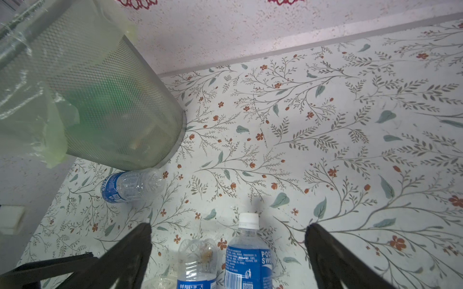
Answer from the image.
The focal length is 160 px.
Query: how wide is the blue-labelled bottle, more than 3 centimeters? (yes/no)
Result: yes
